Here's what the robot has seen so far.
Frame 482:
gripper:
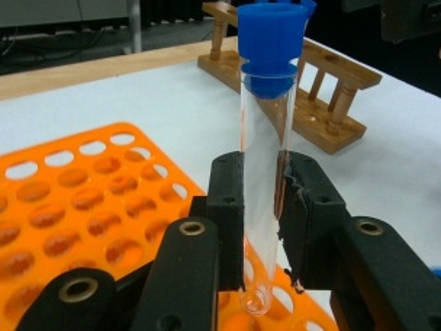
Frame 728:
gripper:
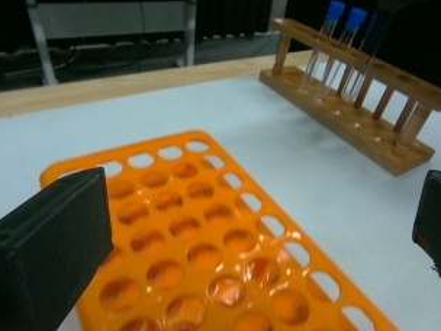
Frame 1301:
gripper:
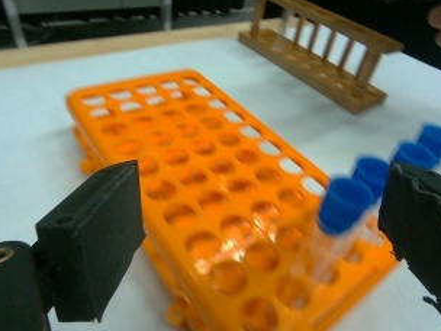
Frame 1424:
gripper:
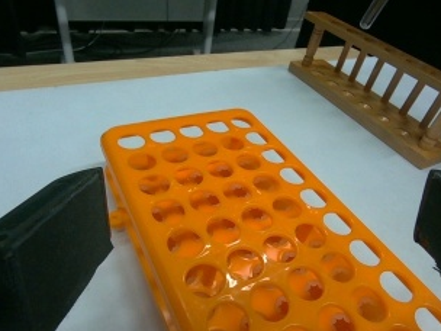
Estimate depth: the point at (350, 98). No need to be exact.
406 millimetres
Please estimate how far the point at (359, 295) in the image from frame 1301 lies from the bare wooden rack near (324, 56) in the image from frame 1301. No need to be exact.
384 millimetres
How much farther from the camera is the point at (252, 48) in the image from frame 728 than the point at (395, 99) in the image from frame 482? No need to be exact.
1964 millimetres
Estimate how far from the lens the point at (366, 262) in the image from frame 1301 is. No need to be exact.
168 millimetres
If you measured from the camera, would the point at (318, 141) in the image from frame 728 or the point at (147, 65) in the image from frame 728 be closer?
the point at (318, 141) in the image from frame 728
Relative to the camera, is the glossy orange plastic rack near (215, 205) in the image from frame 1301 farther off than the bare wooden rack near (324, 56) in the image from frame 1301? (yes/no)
no
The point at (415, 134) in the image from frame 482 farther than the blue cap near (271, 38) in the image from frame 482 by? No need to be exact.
326 millimetres
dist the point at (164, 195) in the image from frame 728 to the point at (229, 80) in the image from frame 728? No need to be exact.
295 millimetres
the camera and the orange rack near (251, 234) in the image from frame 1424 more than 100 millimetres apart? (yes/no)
yes
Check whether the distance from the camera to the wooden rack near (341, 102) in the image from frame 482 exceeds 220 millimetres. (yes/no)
yes
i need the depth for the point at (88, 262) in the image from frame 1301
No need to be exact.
68 millimetres
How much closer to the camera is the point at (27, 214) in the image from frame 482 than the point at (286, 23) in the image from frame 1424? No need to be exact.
2496 millimetres
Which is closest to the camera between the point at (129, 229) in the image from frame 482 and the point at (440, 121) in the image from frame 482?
the point at (129, 229) in the image from frame 482
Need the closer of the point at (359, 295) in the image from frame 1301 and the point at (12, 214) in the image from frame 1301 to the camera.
the point at (359, 295) in the image from frame 1301
